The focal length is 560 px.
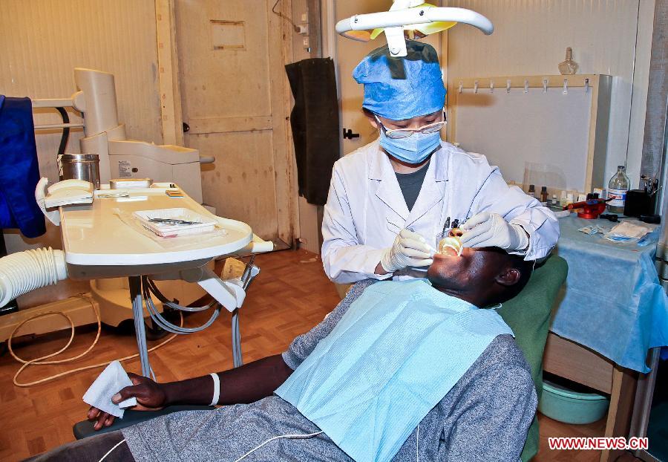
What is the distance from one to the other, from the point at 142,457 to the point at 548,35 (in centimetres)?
232

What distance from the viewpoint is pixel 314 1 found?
3.89 metres

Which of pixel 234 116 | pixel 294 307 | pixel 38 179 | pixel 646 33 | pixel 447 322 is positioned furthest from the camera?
pixel 234 116

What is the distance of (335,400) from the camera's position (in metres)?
1.24

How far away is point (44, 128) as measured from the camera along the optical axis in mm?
3031

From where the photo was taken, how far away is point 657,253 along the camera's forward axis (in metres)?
1.80

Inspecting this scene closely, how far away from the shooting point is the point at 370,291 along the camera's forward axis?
144 cm

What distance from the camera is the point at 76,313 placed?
301cm

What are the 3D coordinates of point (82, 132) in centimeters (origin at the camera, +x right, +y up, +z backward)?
(-154, 60, -340)

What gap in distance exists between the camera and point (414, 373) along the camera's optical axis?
122 centimetres

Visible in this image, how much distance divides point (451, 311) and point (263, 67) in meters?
3.37

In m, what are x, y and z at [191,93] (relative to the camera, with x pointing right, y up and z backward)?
(-1.01, 0.98, -3.94)

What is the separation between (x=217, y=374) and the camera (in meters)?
1.43

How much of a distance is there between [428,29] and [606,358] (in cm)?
140

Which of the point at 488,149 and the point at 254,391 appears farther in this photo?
the point at 488,149

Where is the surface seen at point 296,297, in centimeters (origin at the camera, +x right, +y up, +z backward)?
(-24, -42, -350)

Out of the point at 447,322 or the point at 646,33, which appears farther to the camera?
the point at 646,33

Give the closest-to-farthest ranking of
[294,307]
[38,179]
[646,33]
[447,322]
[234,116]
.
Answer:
[447,322], [646,33], [38,179], [294,307], [234,116]

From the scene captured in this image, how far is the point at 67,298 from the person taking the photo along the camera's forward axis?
10.9ft

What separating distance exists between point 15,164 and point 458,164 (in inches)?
77.5

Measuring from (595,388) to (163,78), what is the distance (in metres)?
3.11

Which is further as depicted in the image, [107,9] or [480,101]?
[107,9]

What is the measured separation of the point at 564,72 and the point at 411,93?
1.25m
